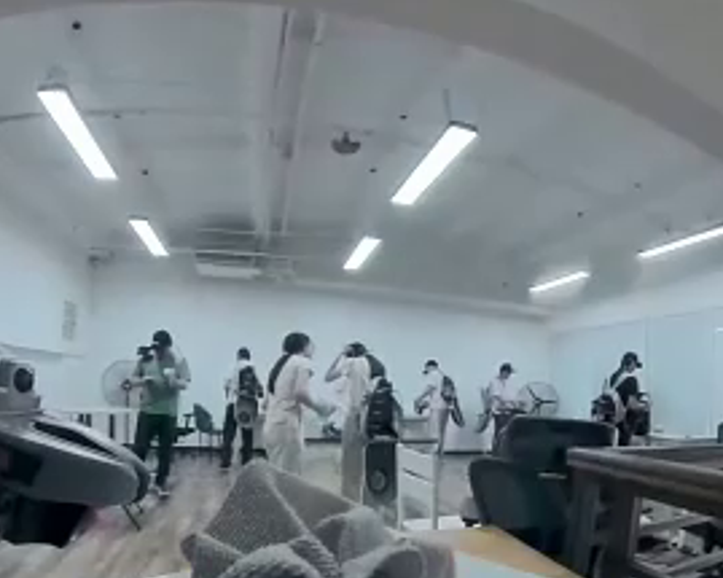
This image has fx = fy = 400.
Measure the cloth seen at 305,573 to the point at 52,291, straight line. A rough figure will do. -> 5.7 meters
So how far is the point at 205,176 from the point at 520,307? A rough figure will do. -> 4.6 meters
Depth to the point at 205,176, please. A rough figure will do. -> 4.4 meters
